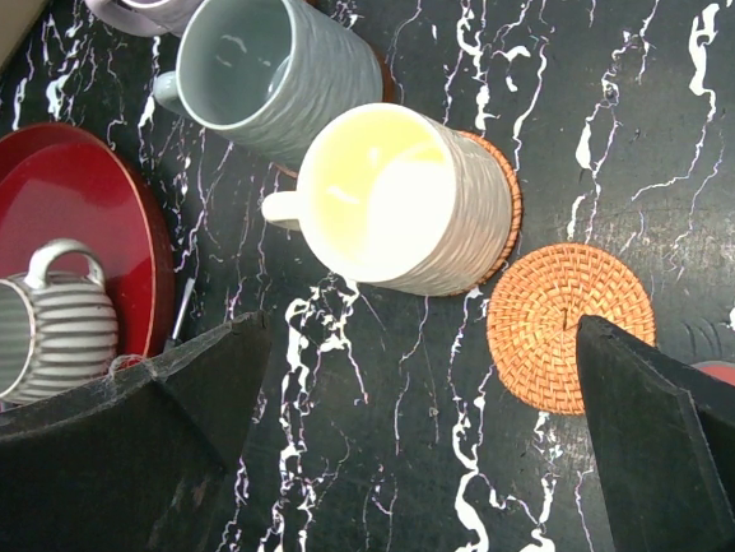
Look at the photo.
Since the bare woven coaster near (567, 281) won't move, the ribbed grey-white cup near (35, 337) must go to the right in the image to meet it.
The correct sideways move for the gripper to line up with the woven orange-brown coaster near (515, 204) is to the right.
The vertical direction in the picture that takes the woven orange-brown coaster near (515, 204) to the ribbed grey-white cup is down.
